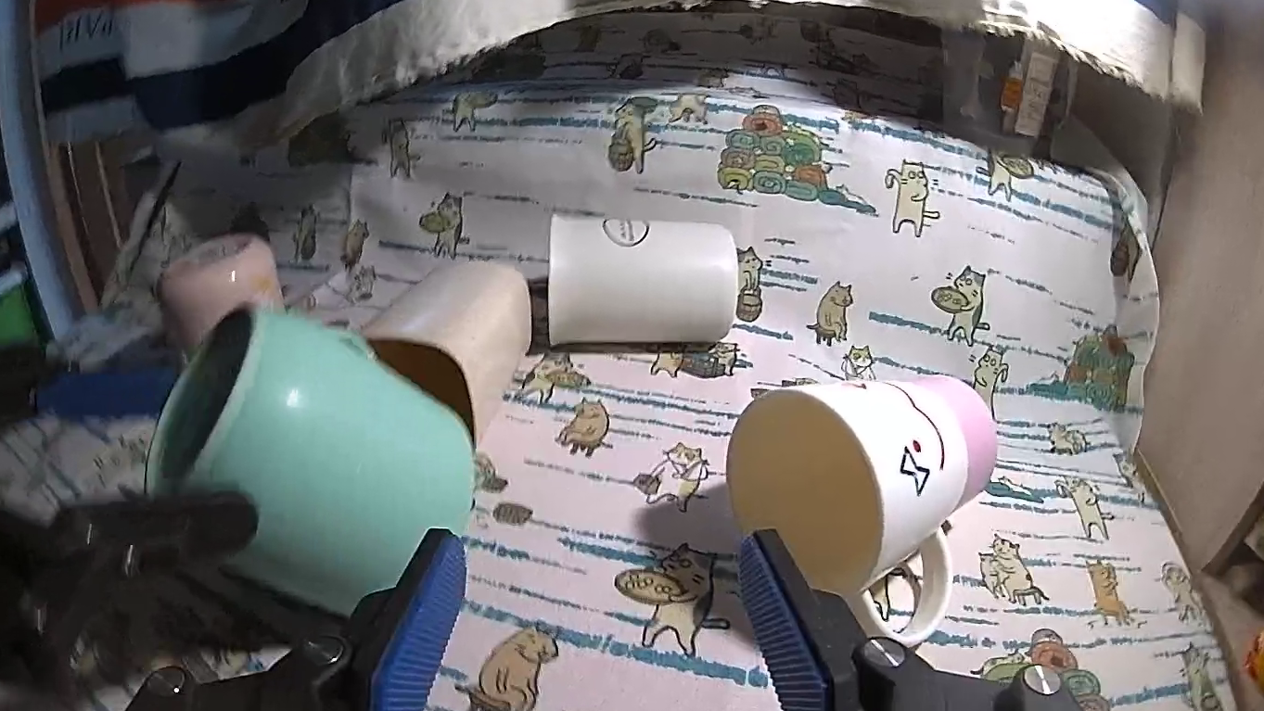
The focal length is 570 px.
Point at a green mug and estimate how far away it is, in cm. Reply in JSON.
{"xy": [287, 412], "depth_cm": 13.3}
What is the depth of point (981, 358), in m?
0.328
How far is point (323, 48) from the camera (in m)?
0.290
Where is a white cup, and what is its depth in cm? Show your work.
Pixel: (621, 278)
Endpoints: (548, 280), (737, 280)
Size in the image = 737 - 548 = 189 px
Actual size ≈ 10.9 cm
Distance from the camera = focal length · actual size / size in the image = 570 · 10.9 / 189 = 32.9 cm
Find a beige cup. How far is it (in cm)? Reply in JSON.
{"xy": [224, 274], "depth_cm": 26.5}
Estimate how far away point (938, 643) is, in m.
0.180
